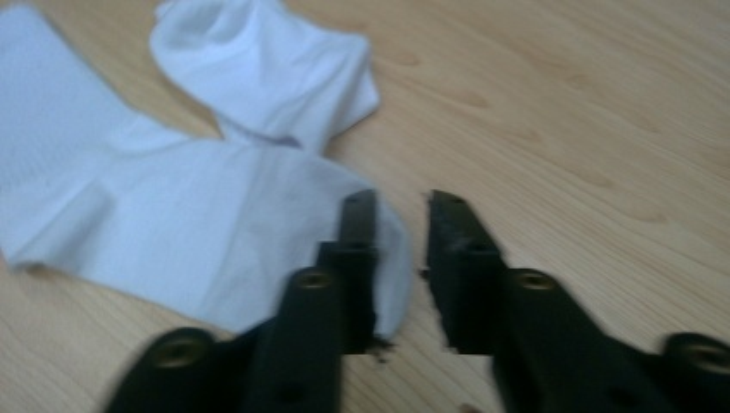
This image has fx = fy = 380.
What is the direct line distance between pixel (457,209) and the folded sock at pixel (266,78), in cm? Say it as you would aloud. Answer: sixteen centimetres
Between the long sock at pixel (188,224) and the folded sock at pixel (266,78), what's closest to the camera? Answer: the long sock
Q: distance between pixel (651,288) and the long sock at pixel (188,224), in cm? Say it as you would aloud. Answer: twenty-four centimetres
Can you measure pixel (260,281) to pixel (524,69), in cm? Say it as you would aloud. Answer: twenty-one centimetres
Any idea how far pixel (498,107) is from pixel (589,145), in cm? Say it as you would aloud. Answer: six centimetres
Under 20 centimetres from the camera, pixel (457,209)? Answer: yes
